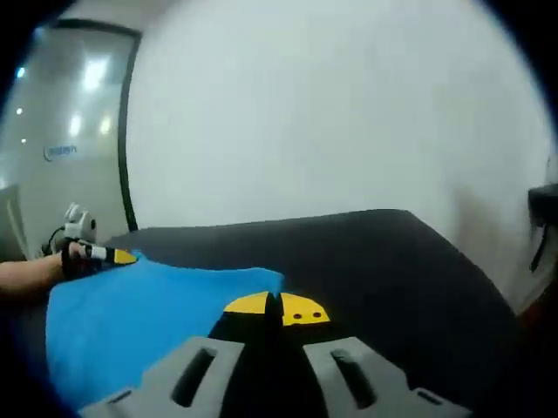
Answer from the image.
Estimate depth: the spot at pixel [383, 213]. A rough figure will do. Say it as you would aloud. thirty-six centimetres
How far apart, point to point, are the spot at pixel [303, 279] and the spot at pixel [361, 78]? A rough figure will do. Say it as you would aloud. forty-nine centimetres
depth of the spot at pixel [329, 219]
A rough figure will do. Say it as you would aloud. forty-one centimetres
